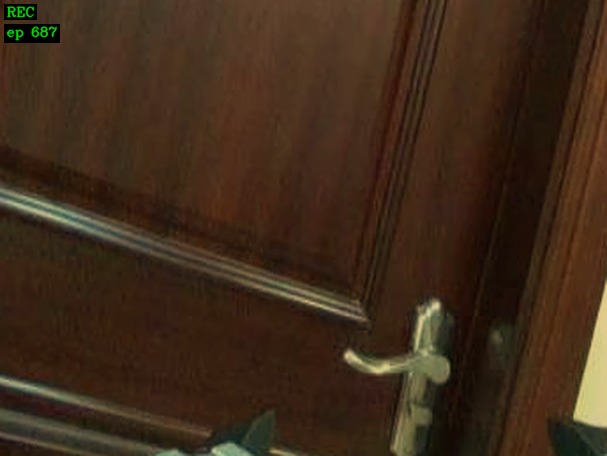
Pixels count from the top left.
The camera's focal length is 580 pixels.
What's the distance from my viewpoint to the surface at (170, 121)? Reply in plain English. The estimated depth of the surface at (170, 121) from the camera is 58.0 cm.
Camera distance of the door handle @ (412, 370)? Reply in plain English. The door handle @ (412, 370) has a depth from the camera of 59.0 cm.
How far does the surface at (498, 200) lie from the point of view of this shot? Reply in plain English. Relative to the camera, the surface at (498, 200) sits at a depth of 60.9 cm.
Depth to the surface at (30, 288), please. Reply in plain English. Seen from the camera, the surface at (30, 288) lies at a depth of 57.6 cm.
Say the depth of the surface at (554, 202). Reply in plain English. Along the camera's viewing axis, the surface at (554, 202) is 52.5 cm out.
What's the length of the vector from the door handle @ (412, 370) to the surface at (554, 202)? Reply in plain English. In the real scene, the door handle @ (412, 370) and the surface at (554, 202) are separated by 19.4 cm, point to point.
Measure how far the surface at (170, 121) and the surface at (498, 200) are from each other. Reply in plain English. The Euclidean distance from the surface at (170, 121) to the surface at (498, 200) measures 34.7 cm.
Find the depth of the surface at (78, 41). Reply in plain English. The depth of the surface at (78, 41) is 56.7 cm.
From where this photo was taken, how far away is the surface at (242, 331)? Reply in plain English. In camera coordinates, the surface at (242, 331) has a depth of 59.8 cm.
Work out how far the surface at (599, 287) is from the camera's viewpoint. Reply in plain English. The camera depth at the surface at (599, 287) is 51.4 cm.
